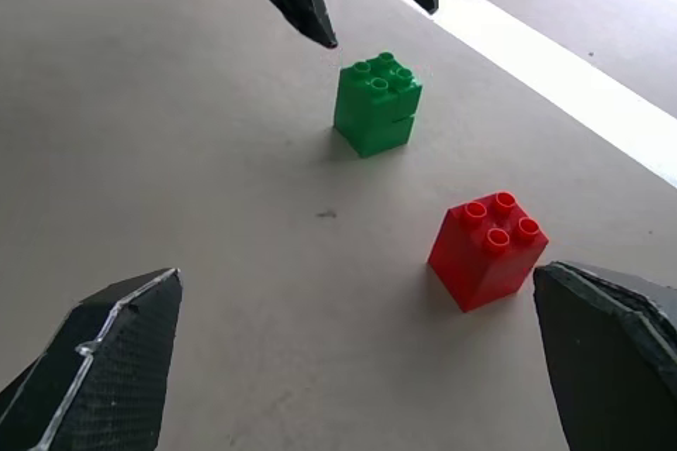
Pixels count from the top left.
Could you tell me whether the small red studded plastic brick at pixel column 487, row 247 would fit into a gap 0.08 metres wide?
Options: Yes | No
Yes

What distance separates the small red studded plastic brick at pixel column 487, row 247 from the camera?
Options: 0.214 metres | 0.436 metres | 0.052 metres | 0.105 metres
0.214 metres

